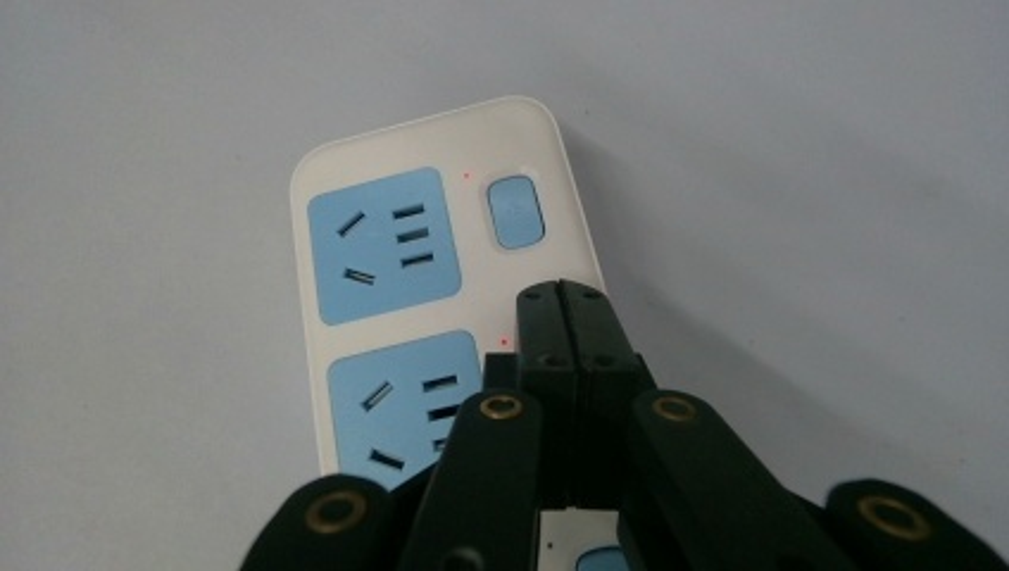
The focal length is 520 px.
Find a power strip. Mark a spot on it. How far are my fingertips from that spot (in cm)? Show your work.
Where the fingertips would meet: pixel (544, 325), depth: about 11.2 cm
Power strip: pixel (436, 208), depth: about 12.3 cm
Forward = object depth - fingertip depth = 12.3 - 11.2 = 1.1 cm
Right of the fingertips: about -2.5 cm
Down from the fingertips: about -2.7 cm
Straight-line distance = sqrt(forward^2 + right^2 + down^2) = sqrt(1.1^2 + (-2.5)^2 + (-2.7)^2) = 3.8 cm
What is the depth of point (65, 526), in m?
0.142
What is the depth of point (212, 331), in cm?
15.2
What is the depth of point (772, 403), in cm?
13.2
